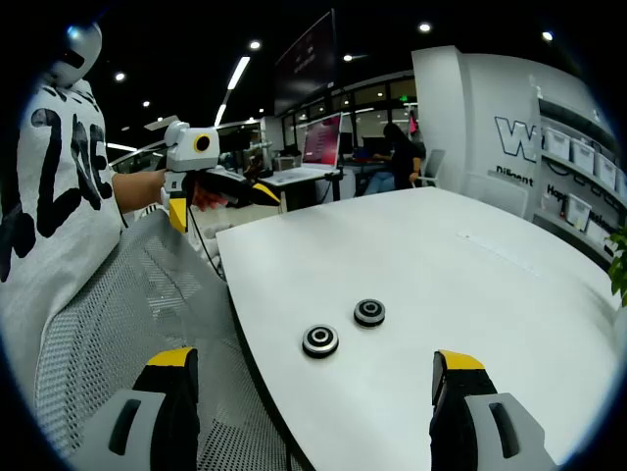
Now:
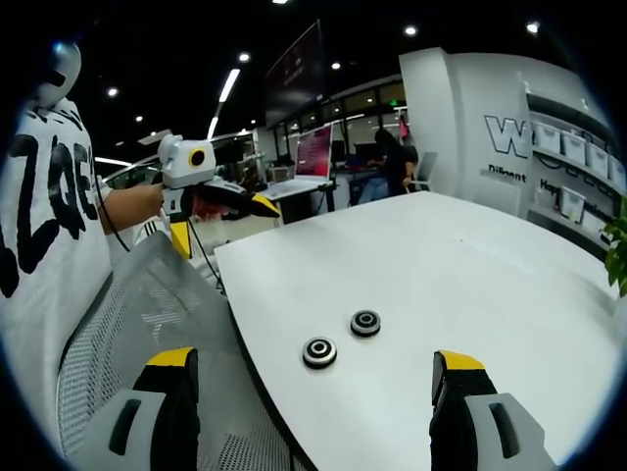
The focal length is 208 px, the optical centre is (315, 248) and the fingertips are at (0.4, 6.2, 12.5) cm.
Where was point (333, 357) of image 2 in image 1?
[334, 346]
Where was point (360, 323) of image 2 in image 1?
[363, 312]
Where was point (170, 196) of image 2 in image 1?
[172, 178]
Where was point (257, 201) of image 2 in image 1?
[258, 190]
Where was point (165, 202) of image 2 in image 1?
[166, 182]
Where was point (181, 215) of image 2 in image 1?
[182, 193]
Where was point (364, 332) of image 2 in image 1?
[368, 321]
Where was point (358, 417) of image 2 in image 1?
[359, 410]
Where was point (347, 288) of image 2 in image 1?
[350, 277]
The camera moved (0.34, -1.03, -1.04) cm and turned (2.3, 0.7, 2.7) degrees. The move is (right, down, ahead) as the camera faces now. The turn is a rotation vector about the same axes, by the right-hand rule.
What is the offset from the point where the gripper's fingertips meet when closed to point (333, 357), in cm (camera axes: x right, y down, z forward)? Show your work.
Match in image 1: (334, 346)
Lens distortion: small
Without the rotation = (334, 346) rotated by (-2.3, -0.7, -2.7) degrees = (337, 355)
Disparity in x = 337 - 333 = 4 px, too small to triangulate
Estimated depth ~ 23.0 cm
Right of the camera ~ 2.1 cm
Down from the camera ~ 13.3 cm
From the fingertips = (right, down, depth) - fingertips = (2.1, 13.3, 23.0) - (0.4, 6.2, 12.5) = (1.7, 7.1, 10.5) cm
Between the fingers? no
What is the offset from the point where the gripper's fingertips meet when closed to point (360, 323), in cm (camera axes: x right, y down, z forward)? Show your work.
Match in image 1: (363, 312)
Lens distortion: small
Without the rotation = (363, 312) rotated by (-2.3, -0.7, -2.7) degrees = (364, 319)
Disparity in x = 364 - 360 = 4 px, too small to triangulate
Estimated depth ~ 27.2 cm
Right of the camera ~ 6.1 cm
Down from the camera ~ 10.4 cm
From the fingertips = (right, down, depth) - fingertips = (6.1, 10.4, 27.2) - (0.4, 6.2, 12.5) = (5.7, 4.2, 14.7) cm
Between the fingers? no
